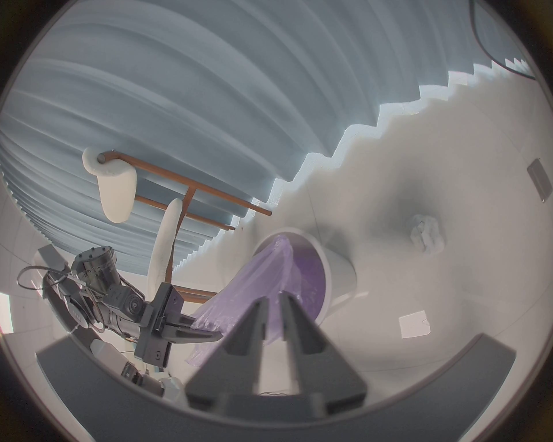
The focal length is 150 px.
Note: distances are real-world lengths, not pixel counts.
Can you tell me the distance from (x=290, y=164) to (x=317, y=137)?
0.570 feet

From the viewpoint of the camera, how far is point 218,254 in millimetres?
1041

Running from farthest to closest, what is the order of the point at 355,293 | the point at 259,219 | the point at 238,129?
the point at 259,219
the point at 238,129
the point at 355,293

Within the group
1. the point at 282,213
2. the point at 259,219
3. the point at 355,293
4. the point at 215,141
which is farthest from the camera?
the point at 259,219

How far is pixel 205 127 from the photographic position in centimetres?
40.1

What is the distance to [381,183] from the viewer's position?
16.00 inches

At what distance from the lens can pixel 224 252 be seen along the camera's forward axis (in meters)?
0.982

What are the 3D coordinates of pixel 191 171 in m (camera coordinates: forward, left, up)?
(0.528, 0.335, 0.201)

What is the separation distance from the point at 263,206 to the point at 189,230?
564 mm

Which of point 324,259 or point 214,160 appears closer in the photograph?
point 324,259

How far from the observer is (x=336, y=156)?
1.845ft

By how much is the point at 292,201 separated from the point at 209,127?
443 millimetres

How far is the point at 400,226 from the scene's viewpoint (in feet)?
1.105

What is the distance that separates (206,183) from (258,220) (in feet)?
1.106

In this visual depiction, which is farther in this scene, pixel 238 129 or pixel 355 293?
pixel 238 129

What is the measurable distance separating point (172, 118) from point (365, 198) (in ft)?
2.402

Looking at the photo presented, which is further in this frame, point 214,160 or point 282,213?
point 282,213

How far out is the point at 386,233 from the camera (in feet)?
1.186

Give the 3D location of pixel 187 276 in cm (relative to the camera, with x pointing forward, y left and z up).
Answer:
(146.9, 98.2, -59.8)

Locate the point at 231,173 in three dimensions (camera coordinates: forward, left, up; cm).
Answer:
(60.8, 18.9, 21.1)

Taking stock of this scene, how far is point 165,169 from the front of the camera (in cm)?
42.7

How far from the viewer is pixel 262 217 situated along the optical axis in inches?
31.21

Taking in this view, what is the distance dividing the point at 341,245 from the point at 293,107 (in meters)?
0.445
